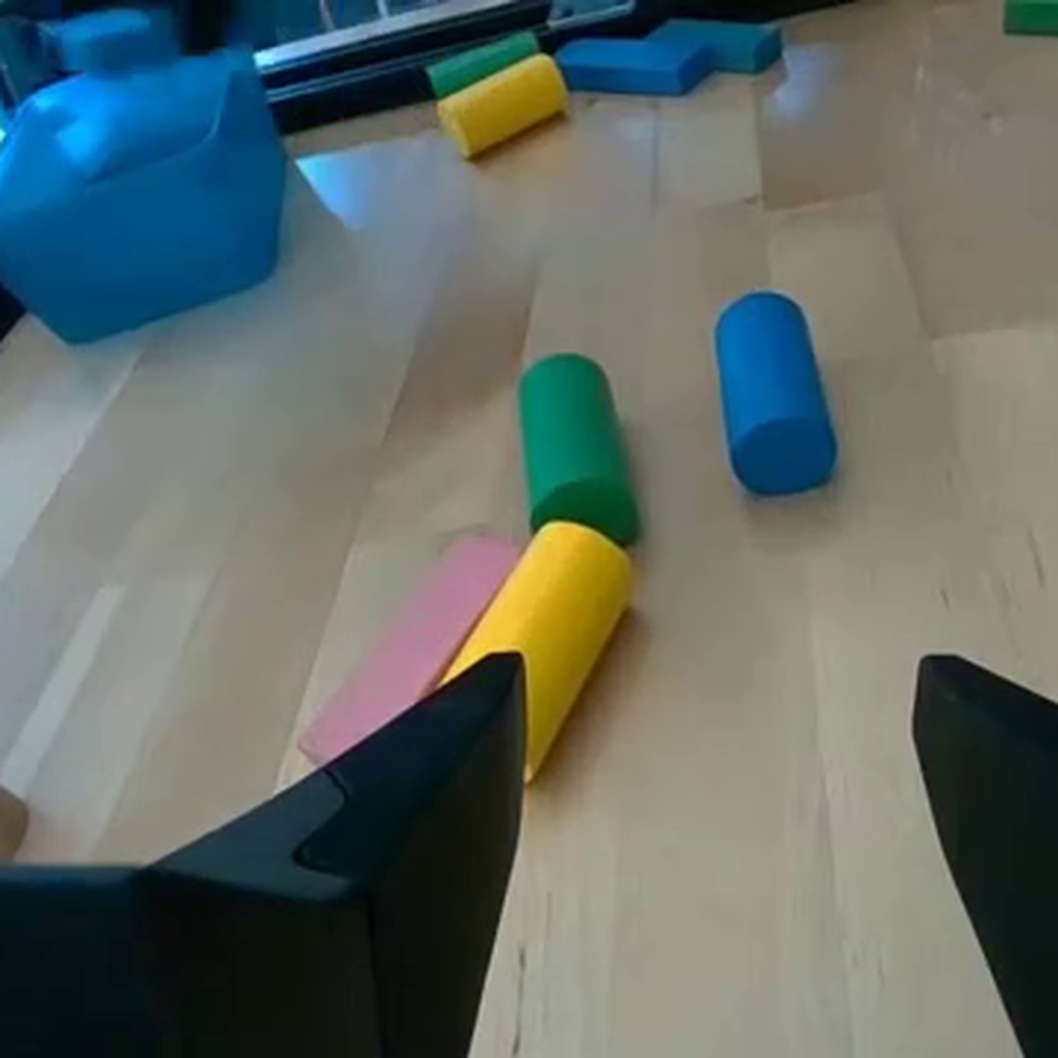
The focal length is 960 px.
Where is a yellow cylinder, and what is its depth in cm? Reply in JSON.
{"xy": [556, 624], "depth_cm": 23.1}
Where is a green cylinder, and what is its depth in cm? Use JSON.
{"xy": [577, 445], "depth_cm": 26.8}
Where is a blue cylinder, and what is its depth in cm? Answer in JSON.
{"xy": [774, 389], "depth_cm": 26.2}
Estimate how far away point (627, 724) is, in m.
0.236
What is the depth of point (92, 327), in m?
0.443
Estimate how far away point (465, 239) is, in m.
0.428
